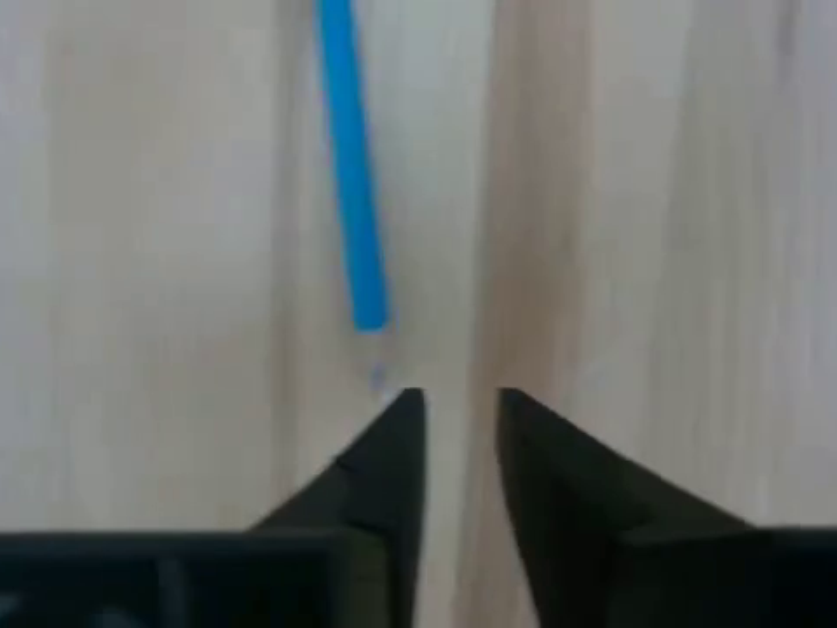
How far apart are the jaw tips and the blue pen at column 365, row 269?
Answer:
Something like 4.3 centimeters.
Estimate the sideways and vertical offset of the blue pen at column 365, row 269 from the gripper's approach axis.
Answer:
It's 2.2 centimeters left and 2.2 centimeters up in the gripper's frame.
